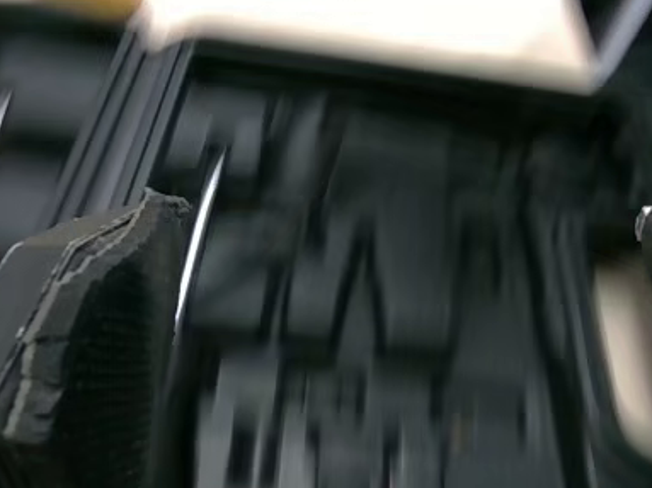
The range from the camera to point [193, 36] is 11.5 inches.
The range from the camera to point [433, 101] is 11.2 inches.
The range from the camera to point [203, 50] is 11.3 inches.
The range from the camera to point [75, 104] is 10.6 inches.
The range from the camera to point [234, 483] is 6.9 inches.
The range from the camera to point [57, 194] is 9.2 inches.
